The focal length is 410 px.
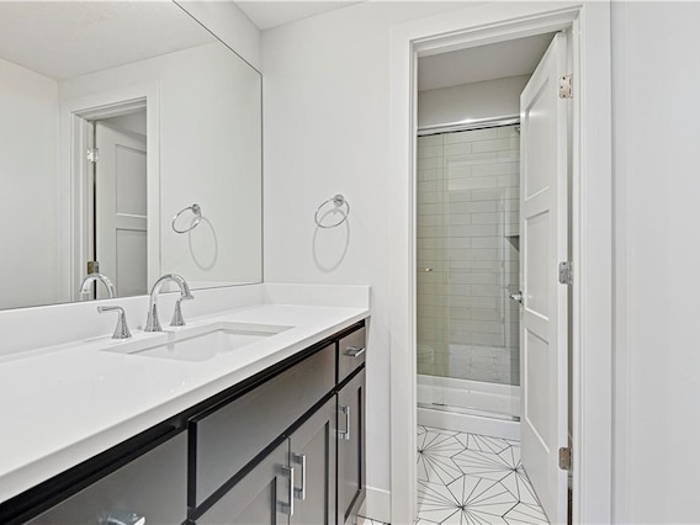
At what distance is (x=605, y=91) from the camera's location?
1483 mm

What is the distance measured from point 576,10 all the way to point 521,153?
759 mm

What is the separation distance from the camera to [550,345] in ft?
5.76

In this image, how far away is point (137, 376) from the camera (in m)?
0.76

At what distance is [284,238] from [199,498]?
1335mm

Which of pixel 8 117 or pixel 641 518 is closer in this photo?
pixel 8 117

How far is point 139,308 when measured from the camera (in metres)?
1.31

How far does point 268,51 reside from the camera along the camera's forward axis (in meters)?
2.00

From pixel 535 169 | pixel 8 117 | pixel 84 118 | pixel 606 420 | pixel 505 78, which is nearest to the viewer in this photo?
pixel 8 117

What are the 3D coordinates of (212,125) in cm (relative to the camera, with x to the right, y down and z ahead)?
(-60, -60, 176)

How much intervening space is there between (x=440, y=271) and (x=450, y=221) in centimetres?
39

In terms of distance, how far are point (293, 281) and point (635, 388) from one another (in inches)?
53.3

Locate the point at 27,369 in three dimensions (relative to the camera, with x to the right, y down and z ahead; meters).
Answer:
(-0.67, 0.22, 0.83)

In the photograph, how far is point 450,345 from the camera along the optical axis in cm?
308

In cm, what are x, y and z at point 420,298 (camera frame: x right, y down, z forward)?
(54, 28, 317)

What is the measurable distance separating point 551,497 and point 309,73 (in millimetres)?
2103

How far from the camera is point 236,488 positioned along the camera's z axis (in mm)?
818

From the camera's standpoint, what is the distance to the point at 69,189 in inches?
45.3

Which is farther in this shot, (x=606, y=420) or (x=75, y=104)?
(x=606, y=420)

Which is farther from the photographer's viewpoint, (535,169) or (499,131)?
(499,131)

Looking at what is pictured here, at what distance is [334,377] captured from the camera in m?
1.36

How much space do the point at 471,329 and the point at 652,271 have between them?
1826 millimetres

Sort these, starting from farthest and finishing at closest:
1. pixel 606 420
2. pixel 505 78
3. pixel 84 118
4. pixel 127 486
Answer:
pixel 505 78 → pixel 606 420 → pixel 84 118 → pixel 127 486
